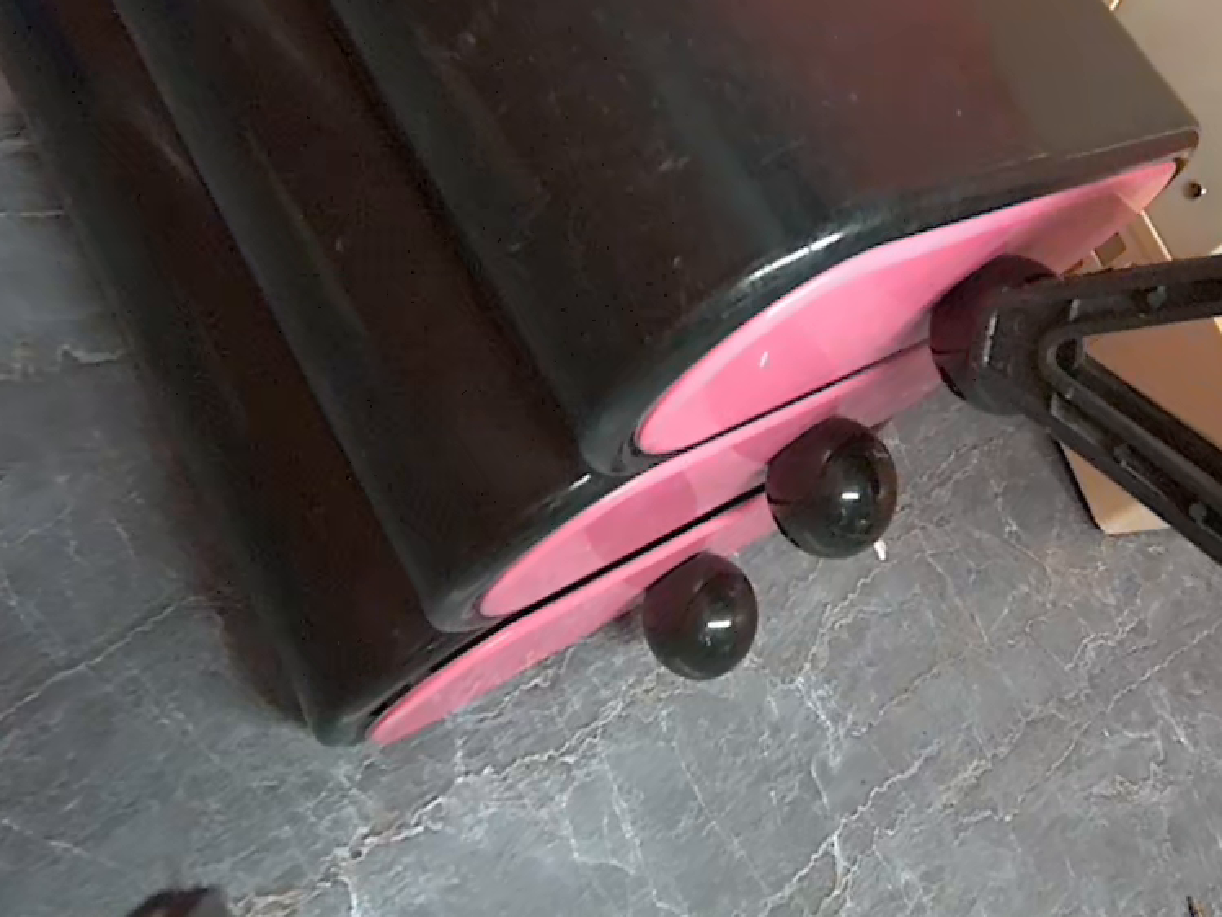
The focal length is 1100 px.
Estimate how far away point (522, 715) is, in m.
0.284
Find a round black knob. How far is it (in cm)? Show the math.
Position in the image: (699, 609)
Endpoints: (648, 645), (754, 591)
Span in pixels = √((754 - 648)² + (645 - 591)²) = 119 px
Real span ≈ 3.0 cm
Depth = focal length × real span / span in pixels = 1100 × 3.0 / 119 = 27.7 cm
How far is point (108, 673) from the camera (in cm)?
23.5
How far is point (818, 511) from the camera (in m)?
0.249
